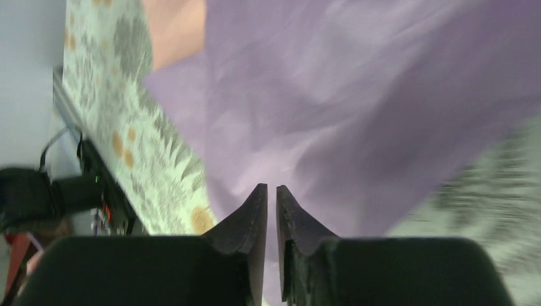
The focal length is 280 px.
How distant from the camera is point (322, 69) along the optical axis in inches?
7.03

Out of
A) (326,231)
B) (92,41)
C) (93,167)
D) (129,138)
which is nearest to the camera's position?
(326,231)

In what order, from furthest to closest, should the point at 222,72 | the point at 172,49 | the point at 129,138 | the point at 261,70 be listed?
the point at 129,138, the point at 172,49, the point at 222,72, the point at 261,70

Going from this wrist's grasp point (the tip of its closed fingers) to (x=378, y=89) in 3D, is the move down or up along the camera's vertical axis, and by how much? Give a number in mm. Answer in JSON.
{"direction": "up", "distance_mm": 57}

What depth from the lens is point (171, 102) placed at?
0.297m

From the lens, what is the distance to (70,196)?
1.314ft

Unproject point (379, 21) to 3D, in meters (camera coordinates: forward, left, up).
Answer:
(0.153, -0.059, 0.075)

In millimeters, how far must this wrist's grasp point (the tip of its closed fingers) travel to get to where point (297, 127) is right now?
65

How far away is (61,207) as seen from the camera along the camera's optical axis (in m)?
0.391

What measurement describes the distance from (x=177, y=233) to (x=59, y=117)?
461 millimetres

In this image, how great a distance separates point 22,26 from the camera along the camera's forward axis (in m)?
0.487

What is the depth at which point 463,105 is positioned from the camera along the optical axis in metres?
0.133

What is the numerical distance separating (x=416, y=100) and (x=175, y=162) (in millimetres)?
251

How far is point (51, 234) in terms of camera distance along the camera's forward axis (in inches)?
25.35

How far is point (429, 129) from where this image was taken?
14.4 centimetres

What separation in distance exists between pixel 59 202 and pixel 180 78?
28.1cm

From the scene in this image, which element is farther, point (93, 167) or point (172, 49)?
point (93, 167)

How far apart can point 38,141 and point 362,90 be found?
76.9 centimetres

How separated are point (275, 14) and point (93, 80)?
0.374 metres

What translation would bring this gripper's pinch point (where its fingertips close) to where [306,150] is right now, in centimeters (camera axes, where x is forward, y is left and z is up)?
(4.6, -2.4, 2.2)

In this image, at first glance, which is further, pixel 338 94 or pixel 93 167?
pixel 93 167

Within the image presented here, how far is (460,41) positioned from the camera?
13.0 cm

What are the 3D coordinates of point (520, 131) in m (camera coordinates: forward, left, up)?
(0.121, -0.110, 0.011)

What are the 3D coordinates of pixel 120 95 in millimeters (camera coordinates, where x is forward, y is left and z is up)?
(379, 211, 83)

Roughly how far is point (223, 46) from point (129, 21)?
0.181 m

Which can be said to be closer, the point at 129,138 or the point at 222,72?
the point at 222,72

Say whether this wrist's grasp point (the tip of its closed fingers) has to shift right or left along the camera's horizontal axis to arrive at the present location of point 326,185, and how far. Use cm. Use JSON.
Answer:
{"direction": "right", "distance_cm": 3.8}
